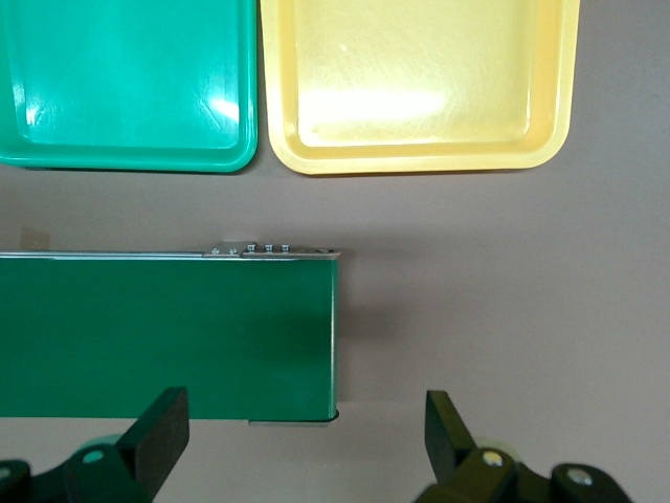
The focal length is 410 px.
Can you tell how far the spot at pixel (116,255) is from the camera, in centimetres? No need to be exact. 34 cm.
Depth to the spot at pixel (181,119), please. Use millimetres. 380 mm.
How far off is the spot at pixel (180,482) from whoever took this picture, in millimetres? 461 mm.
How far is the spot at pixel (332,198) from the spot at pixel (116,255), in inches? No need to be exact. 8 in.
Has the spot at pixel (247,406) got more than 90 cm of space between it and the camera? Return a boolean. False
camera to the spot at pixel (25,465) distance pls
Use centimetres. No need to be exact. 10 cm.
